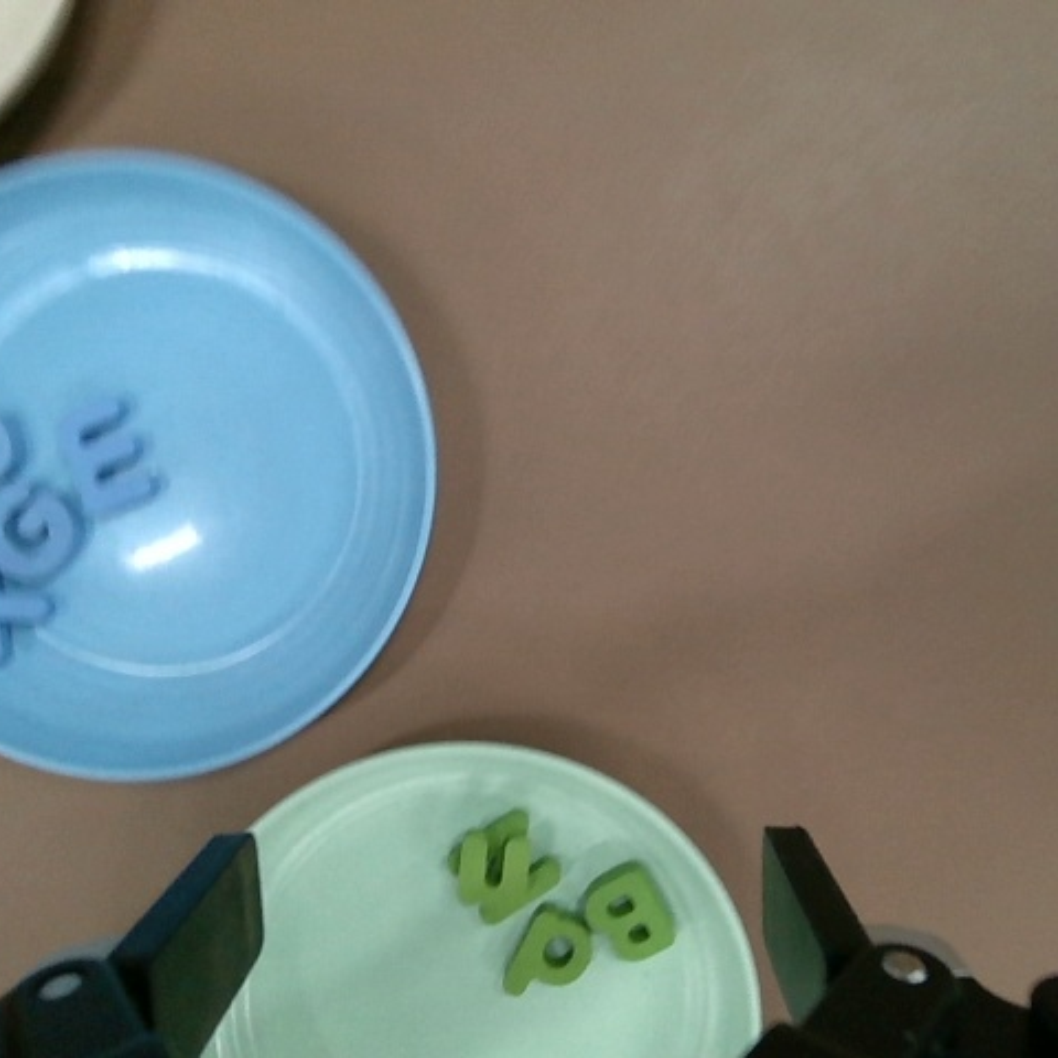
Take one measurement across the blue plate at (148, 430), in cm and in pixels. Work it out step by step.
True size ≈ 19.9 cm
Edges: (147, 155), (147, 776)
Size in pixels = 776 - 155 = 621 px
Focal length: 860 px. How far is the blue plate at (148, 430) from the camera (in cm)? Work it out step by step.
Depth = focal length × true size / size in pixels = 860 × 19.9 / 621 = 27.6 cm
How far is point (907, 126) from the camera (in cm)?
29.6
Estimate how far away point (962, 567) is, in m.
0.303
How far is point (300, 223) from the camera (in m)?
0.272
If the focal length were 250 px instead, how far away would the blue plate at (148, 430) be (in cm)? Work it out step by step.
Depth = focal length × true size / size in pixels = 250 × 19.9 / 621 = 8.0 cm
